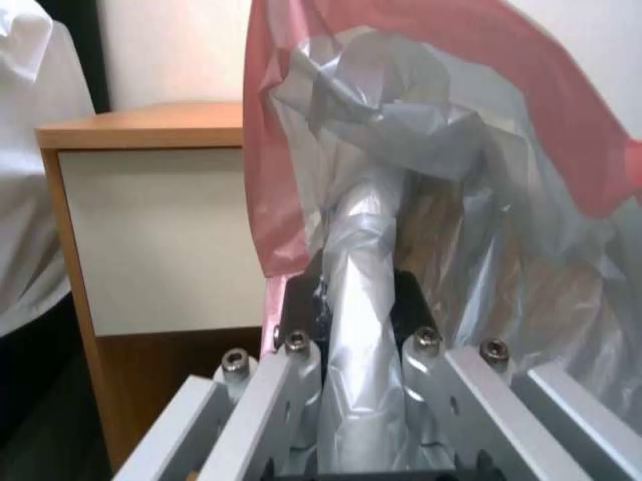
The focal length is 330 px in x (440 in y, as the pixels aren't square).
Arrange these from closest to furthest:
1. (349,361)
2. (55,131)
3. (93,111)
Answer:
(349,361)
(55,131)
(93,111)

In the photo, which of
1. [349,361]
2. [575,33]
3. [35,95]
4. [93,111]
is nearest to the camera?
[349,361]

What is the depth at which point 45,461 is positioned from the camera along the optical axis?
0.45 meters

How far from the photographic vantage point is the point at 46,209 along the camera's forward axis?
372 millimetres

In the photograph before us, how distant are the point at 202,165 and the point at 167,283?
10.4 cm

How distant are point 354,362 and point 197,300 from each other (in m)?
0.29

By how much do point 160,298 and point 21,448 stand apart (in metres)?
0.26

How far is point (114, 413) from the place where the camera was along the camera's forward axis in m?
0.38

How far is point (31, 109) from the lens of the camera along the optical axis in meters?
0.36

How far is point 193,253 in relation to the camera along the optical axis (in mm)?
335

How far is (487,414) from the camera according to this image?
0.07 m

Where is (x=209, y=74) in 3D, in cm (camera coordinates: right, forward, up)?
(-20.1, 58.9, 23.2)

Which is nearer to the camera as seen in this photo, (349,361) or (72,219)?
(349,361)

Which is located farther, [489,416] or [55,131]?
[55,131]

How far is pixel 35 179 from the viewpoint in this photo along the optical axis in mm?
351

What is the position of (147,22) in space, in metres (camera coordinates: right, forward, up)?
(-0.298, 0.555, 0.288)

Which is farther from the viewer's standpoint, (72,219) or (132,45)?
(132,45)

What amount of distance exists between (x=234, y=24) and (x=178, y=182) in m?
0.36

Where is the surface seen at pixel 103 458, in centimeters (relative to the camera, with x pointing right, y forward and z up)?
(-37.4, 55.7, -27.5)

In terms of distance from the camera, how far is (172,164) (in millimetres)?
308

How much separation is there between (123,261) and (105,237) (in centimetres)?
2.4

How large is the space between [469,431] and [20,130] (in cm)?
46.7

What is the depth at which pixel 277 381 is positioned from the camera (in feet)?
0.28
